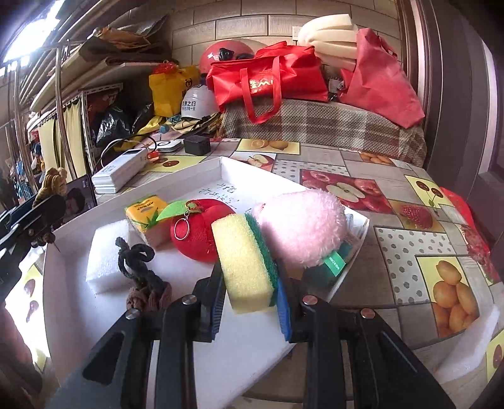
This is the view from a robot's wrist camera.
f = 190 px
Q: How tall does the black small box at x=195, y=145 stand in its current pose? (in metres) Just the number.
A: 0.034
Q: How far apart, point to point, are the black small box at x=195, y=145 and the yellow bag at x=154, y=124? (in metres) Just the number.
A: 0.496
